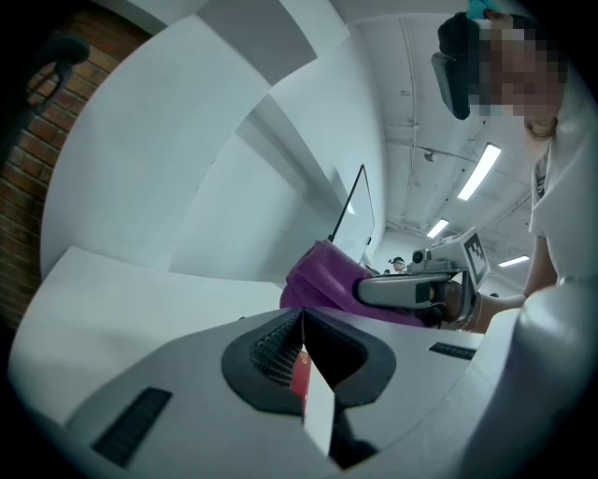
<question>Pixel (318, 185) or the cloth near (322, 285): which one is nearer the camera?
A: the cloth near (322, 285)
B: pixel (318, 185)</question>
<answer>A</answer>
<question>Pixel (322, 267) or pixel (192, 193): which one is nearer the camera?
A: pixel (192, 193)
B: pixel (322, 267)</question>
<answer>B</answer>
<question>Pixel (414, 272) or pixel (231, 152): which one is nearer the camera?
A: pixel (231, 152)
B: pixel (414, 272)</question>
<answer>B</answer>
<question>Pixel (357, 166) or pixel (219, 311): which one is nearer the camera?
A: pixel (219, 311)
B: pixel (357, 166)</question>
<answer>A</answer>
